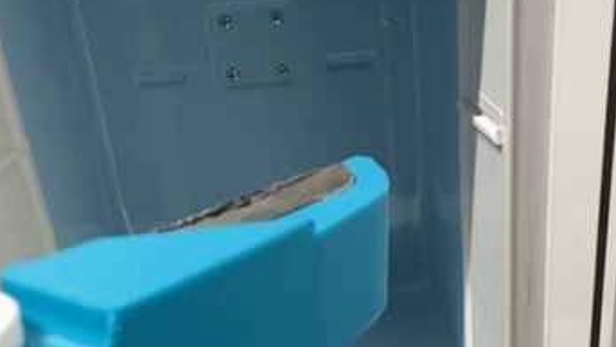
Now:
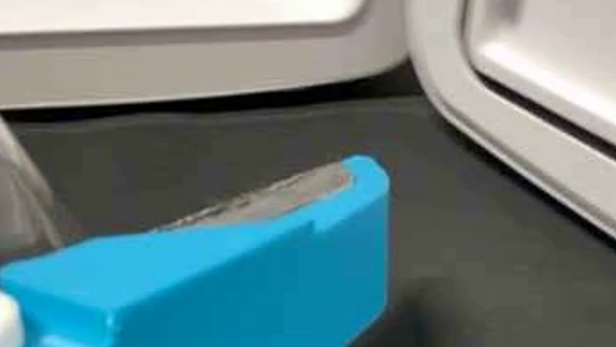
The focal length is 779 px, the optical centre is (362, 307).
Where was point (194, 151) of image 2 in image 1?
out of view
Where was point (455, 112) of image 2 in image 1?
out of view
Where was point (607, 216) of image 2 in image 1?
out of view
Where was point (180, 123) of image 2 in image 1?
out of view
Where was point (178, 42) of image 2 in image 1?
out of view
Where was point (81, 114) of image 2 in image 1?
out of view
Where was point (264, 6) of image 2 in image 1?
out of view
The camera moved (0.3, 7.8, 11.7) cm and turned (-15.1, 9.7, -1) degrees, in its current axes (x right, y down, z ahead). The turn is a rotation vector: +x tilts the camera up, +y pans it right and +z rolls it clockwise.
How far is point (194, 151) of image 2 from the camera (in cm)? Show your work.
Match in image 1: out of view, so can't triangulate
Estimated depth ≈ 26.0 cm
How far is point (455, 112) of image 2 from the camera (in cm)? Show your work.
Match in image 1: out of view, so can't triangulate
Estimated depth ≈ 25.5 cm
